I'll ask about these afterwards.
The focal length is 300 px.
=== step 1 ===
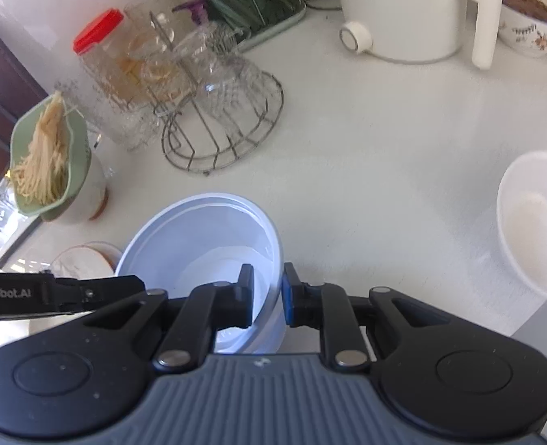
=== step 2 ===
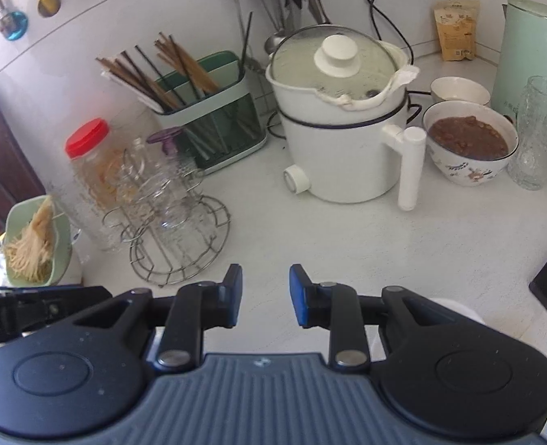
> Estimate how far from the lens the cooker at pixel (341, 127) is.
Roughly 30.8cm.
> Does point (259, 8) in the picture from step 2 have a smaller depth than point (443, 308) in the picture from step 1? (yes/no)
No.
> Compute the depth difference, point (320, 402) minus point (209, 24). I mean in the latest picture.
Roughly -39.6cm.
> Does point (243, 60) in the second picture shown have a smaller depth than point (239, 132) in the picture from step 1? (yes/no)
No.
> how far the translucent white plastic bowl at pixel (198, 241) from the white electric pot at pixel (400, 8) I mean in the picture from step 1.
Roughly 29.6cm.
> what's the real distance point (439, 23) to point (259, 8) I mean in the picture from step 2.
Roughly 49.2cm.
